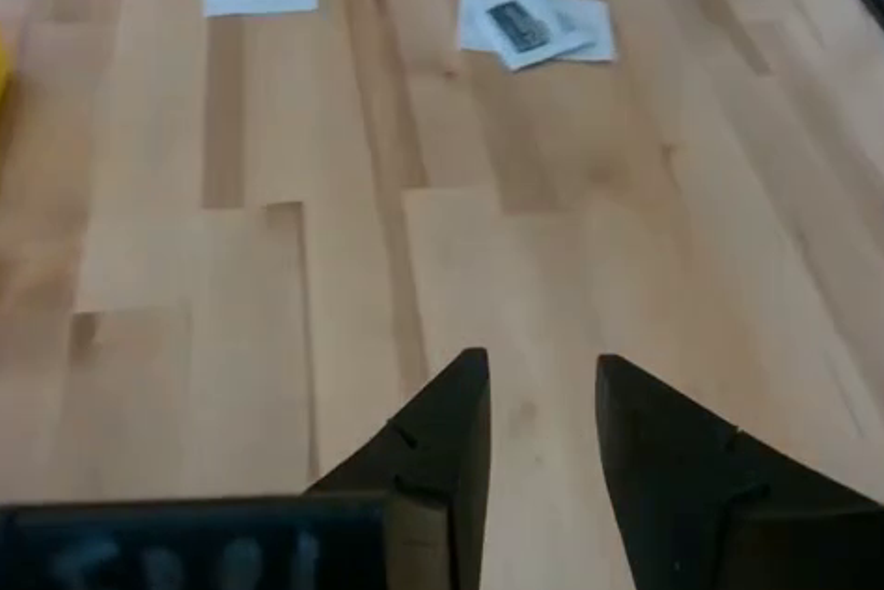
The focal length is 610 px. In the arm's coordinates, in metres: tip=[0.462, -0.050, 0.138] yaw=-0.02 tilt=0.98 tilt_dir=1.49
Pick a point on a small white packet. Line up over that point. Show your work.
Small white packet: pixel (530, 34)
Going straight down, the gripper lands at: (493, 534)
Error right in the image ≈ 0.018 m
Error up in the image ≈ 0.256 m
Image right, in the arm's axes = (cos(yaw), sin(yaw)) = (cos(-0.02), sin(-0.02)) = (1.000, -0.020)
Image up, in the arm's axes = (-sin(yaw), cos(yaw)) = (0.020, 1.000)
Move = error right * image right + error up * image up = 0.018 * (1.000, -0.020) + 0.256 * (0.020, 1.000) = (0.023, 0.256) m
Goal = tip + move = (0.462, -0.050) + (0.023, 0.256) = (0.485, 0.206) m
Distance to move = sqrt(0.023^2 + 0.256^2) = 0.257 m
Already lined up (within 0.02 m)? 0.257 >= 0.02, so no
